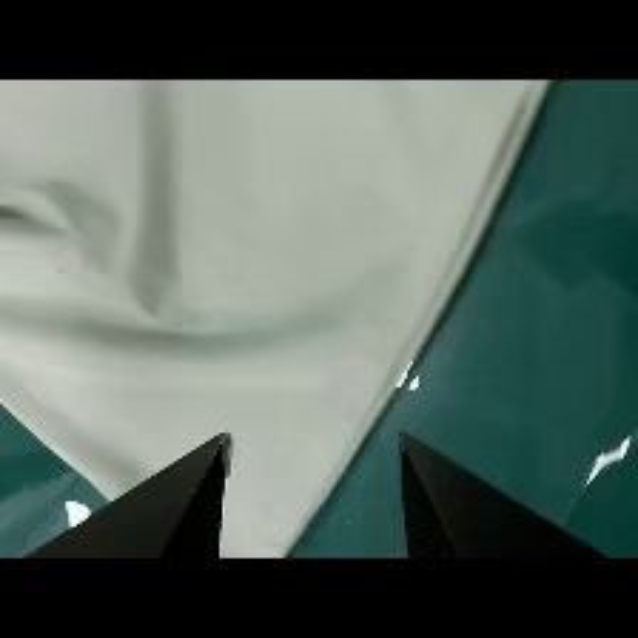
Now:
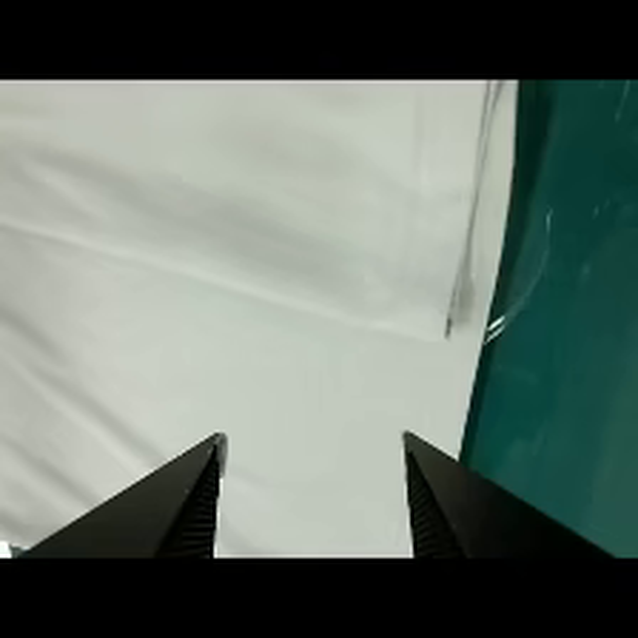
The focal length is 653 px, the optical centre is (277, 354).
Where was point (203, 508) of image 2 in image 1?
on the gripper
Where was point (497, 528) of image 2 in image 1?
on the gripper
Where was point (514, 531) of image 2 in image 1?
on the gripper
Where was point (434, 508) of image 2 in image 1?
on the gripper
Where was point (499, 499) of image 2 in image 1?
on the gripper
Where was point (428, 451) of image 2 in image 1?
on the gripper
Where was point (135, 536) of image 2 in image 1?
on the gripper
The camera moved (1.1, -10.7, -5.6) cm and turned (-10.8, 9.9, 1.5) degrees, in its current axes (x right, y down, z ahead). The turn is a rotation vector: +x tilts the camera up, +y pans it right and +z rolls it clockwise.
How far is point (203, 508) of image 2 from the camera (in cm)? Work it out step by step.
In image 1: it moves with the camera, so can't triangulate
Depth by eye ≈ 14.7 cm
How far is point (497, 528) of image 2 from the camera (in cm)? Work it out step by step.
In image 1: it moves with the camera, so can't triangulate
Depth by eye ≈ 11.2 cm
